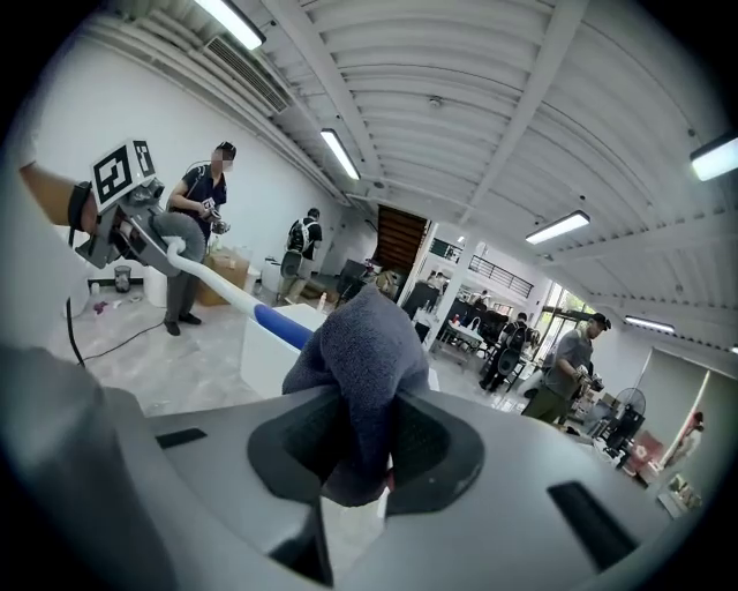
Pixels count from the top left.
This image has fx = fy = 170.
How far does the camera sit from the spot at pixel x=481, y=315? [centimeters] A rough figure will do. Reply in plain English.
The camera depth at the spot at pixel x=481, y=315 is 363 centimeters.
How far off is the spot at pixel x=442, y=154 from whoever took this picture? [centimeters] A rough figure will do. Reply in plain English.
The range from the camera to the spot at pixel x=442, y=154 is 179 centimeters.
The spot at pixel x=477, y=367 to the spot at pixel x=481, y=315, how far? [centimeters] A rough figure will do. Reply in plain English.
As the crow flies, the spot at pixel x=477, y=367 to the spot at pixel x=481, y=315 is 124 centimeters.
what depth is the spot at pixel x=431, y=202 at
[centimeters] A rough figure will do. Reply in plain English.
Looking through the camera, the spot at pixel x=431, y=202 is about 319 centimeters away.
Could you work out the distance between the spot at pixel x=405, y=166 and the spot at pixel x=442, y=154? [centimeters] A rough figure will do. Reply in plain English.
The spot at pixel x=405, y=166 and the spot at pixel x=442, y=154 are 74 centimeters apart.
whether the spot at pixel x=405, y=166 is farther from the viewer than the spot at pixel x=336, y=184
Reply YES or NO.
NO
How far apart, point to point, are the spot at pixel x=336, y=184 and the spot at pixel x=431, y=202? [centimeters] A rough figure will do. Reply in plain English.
The direct distance between the spot at pixel x=336, y=184 and the spot at pixel x=431, y=202 works out to 210 centimeters.
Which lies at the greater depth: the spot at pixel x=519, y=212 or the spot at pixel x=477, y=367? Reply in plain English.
Between the spot at pixel x=519, y=212 and the spot at pixel x=477, y=367, the greater distance from the camera belongs to the spot at pixel x=477, y=367.
